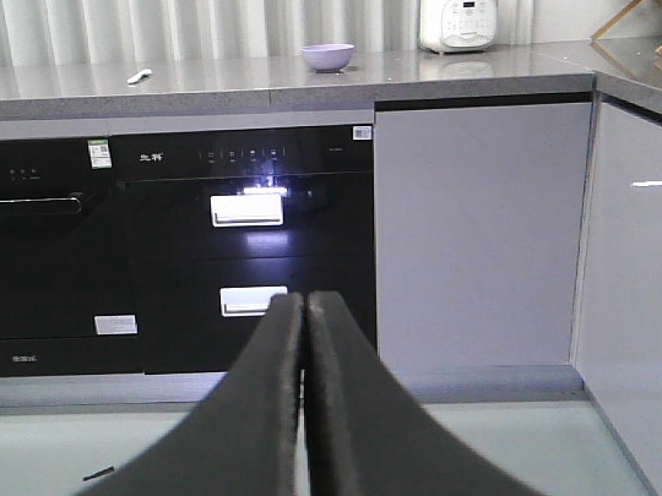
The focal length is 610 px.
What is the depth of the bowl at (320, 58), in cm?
143.2
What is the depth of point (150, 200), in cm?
138.5
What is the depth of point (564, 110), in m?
1.289
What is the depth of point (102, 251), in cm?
142.6
